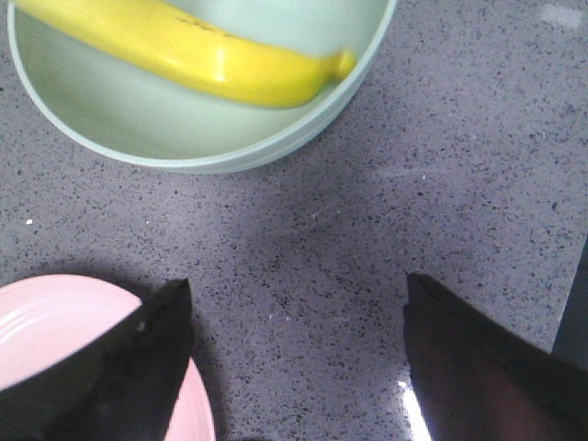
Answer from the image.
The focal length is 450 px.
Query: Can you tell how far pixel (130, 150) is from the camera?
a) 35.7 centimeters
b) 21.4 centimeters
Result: b
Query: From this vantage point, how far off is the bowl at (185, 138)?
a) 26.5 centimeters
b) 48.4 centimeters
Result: a
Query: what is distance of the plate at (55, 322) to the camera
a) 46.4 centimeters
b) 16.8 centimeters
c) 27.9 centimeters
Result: c
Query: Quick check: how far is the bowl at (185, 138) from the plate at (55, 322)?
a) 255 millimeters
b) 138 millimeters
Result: b
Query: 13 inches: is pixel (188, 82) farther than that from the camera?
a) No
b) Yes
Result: a
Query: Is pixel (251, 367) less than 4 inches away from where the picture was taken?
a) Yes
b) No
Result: b
